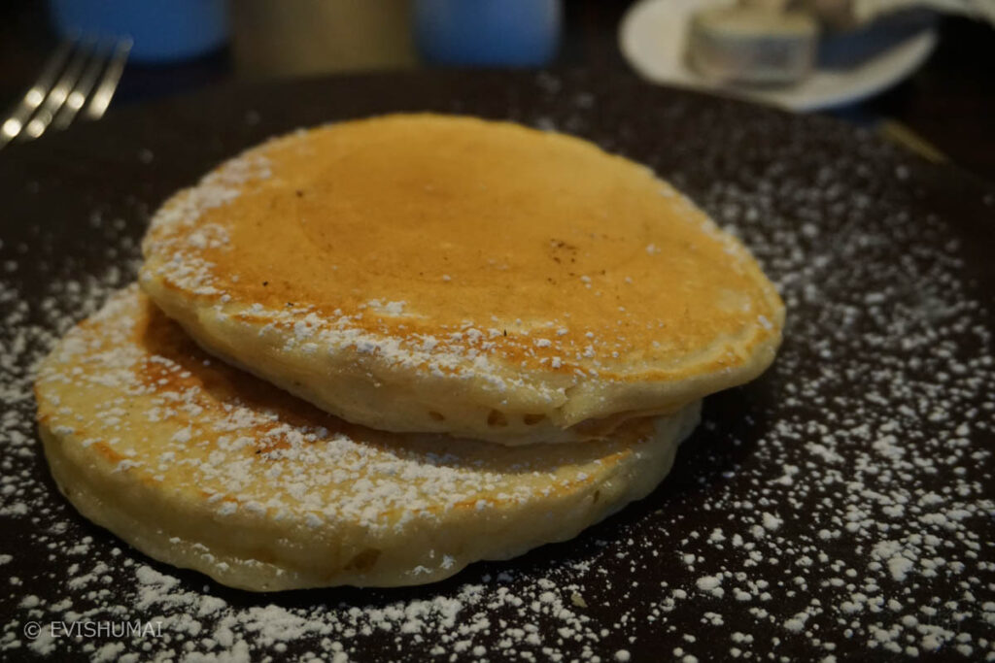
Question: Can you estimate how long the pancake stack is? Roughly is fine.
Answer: 13 centimeters

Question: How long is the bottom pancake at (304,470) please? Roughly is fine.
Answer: 11 centimeters

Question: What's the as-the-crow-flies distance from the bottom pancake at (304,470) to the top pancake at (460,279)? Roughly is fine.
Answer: 5 centimeters

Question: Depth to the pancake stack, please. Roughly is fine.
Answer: 25 centimeters

